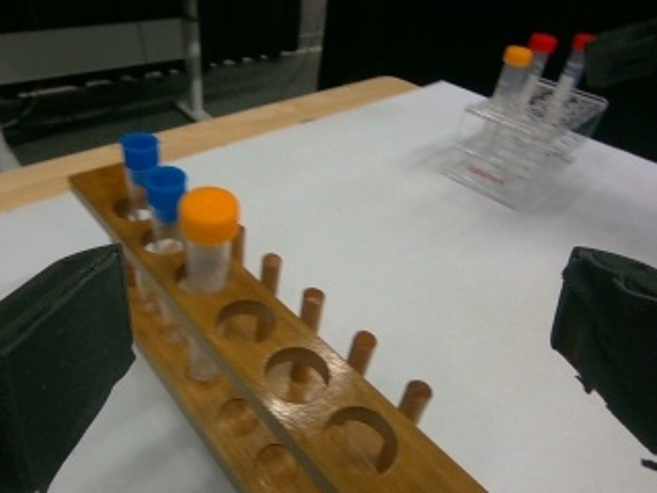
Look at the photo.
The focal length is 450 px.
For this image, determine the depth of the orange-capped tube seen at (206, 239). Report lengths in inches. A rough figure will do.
Roughly 6 in.
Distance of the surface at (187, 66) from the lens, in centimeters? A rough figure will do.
Roughly 173 cm.
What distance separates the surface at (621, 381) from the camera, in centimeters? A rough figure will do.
Roughly 8 cm.
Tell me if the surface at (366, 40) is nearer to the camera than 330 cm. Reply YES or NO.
YES.
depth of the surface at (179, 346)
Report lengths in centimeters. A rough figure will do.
Roughly 24 cm.
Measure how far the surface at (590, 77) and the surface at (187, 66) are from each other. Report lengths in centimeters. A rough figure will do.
Roughly 169 cm.
